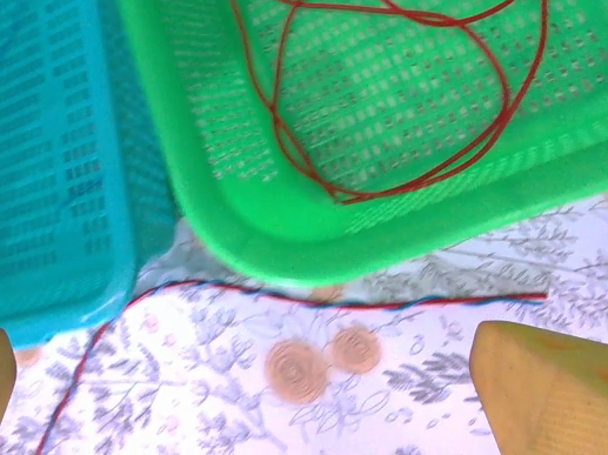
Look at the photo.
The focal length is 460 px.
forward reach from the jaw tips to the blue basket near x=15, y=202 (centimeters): 27.2
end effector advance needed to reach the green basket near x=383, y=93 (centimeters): 20.6
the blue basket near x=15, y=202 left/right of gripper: left
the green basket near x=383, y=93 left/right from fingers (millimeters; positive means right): 90
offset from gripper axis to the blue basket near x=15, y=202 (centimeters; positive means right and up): [-18.7, -11.5]
